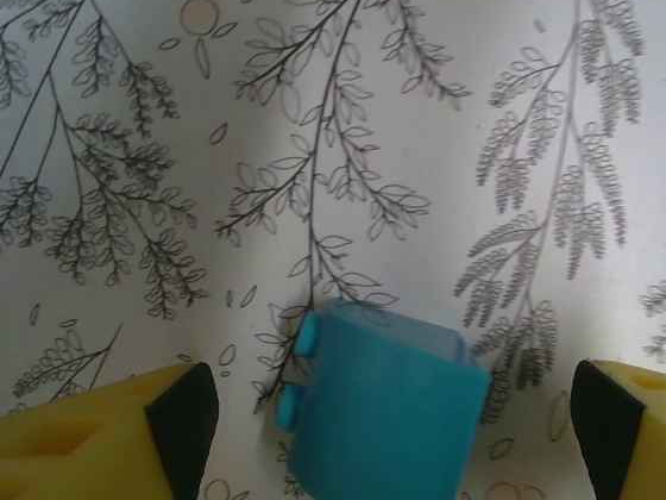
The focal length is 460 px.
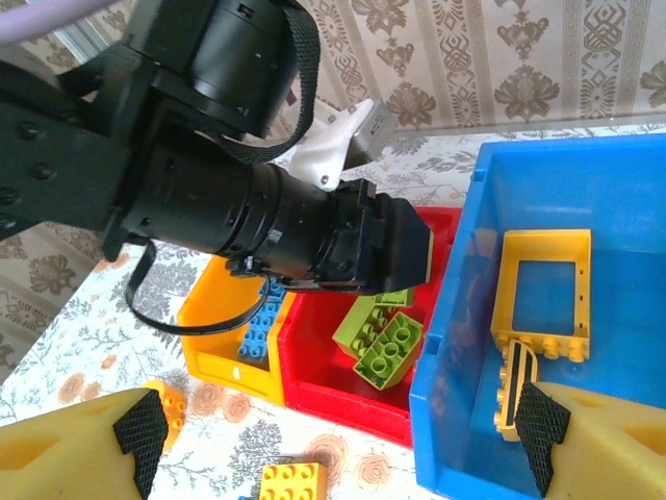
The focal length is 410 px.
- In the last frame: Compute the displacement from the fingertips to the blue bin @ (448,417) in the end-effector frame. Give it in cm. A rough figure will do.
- right 7 centimeters, down 12 centimeters, forward 11 centimeters
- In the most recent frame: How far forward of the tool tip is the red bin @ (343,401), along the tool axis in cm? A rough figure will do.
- approx. 16 centimeters
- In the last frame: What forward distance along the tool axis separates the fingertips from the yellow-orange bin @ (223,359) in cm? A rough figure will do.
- approx. 23 centimeters
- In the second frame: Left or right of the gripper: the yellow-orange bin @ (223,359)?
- left
